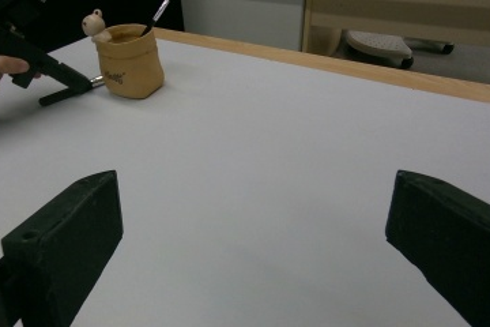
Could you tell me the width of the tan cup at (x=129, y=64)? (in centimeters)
roughly 7.4 centimeters
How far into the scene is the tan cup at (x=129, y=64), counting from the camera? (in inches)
roughly 14.5 inches
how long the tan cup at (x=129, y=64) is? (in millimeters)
roughly 106 millimeters
